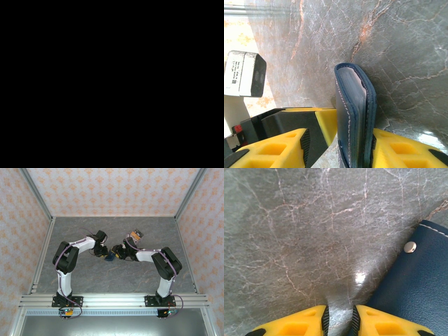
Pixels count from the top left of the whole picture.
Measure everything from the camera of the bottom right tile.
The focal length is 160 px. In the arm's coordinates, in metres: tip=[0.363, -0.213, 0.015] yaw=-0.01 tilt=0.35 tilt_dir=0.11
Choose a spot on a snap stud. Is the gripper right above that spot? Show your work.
Snap stud: pixel (410, 247)
Spot straight below the gripper: (339, 310)
Error right in the picture ≈ 0.040 m
Error up in the picture ≈ 0.036 m
Picture right, in the arm's axes = (cos(yaw), sin(yaw)) = (cos(-0.01), sin(-0.01)) = (1.000, -0.010)
Picture up, in the arm's axes = (-sin(yaw), cos(yaw)) = (0.010, 1.000)
Move = error right × picture right + error up × picture up = 0.040 × (1.000, -0.010) + 0.036 × (0.010, 1.000) = (0.040, 0.036) m
Goal = tip + move = (0.363, -0.213) + (0.040, 0.036) = (0.403, -0.177) m
Distance to move = √(0.040² + 0.036²) = 0.054 m
Lined up (within 0.02 m)? 0.054 ≥ 0.02, so no
